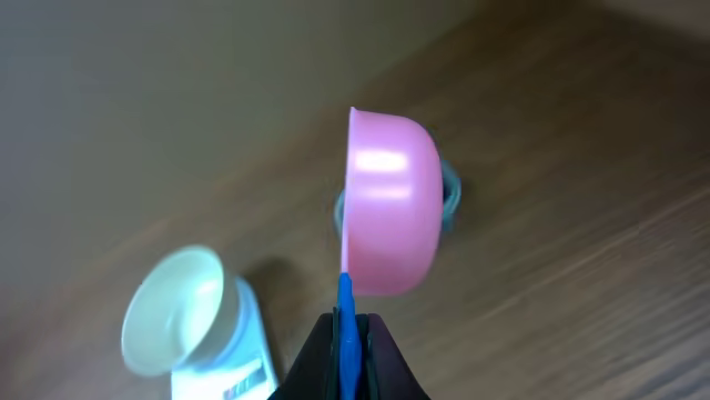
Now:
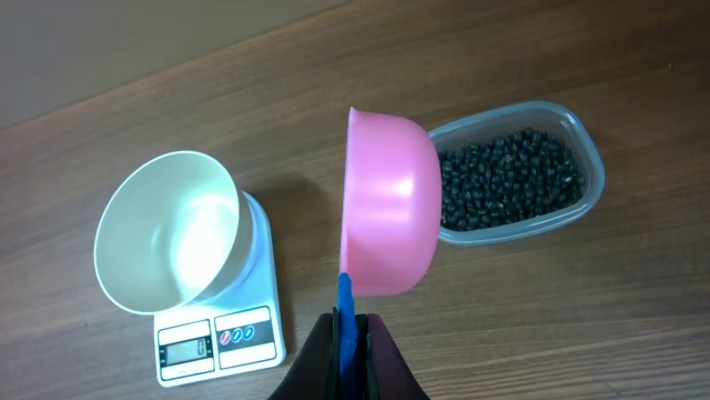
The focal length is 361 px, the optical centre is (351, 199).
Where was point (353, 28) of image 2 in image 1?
[305, 148]
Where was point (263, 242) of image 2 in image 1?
[251, 309]
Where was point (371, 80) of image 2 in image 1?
[321, 177]
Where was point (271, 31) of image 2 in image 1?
[249, 164]
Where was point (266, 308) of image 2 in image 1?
[259, 357]
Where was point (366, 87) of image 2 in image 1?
[319, 183]
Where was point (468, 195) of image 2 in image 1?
hidden
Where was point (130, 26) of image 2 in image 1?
[149, 181]
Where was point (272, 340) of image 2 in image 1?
[265, 378]
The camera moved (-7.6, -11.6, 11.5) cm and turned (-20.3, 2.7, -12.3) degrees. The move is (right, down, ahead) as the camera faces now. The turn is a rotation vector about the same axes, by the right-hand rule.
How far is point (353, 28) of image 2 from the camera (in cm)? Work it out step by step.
In image 1: (305, 148)
Lens distortion: small
Without the rotation = (305, 148) rotated by (20.3, -2.7, 12.3) degrees = (309, -8)
Disparity in x = 309 − 353 = -44 px
Pixels from centre = 309 − 351 = -42 px
Depth = (focal length × move right − pixels from centre × move ahead) / disparity = (361 × (-7.6) − (-42) × 11.5) / (-44) = (-2743.6 − (-483)) / (-44) = -2260.6 / (-44) = 51.4 cm
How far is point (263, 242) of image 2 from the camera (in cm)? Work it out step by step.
In image 1: (251, 309)
Lens distortion: small
Without the rotation = (251, 309) rotated by (20.3, -2.7, 12.3) degrees = (229, 154)
Disparity in y = 154 − 242 = -88 px
Pixels from centre = 154 − 199 = -45 px
Depth = (focal length × move down − pixels from centre × move ahead) / disparity = (361 × (-11.6) − (-45) × 11.5) / (-88) = (-4187.6 − (-517.5)) / (-88) = -3670.1 / (-88) = 41.7 cm
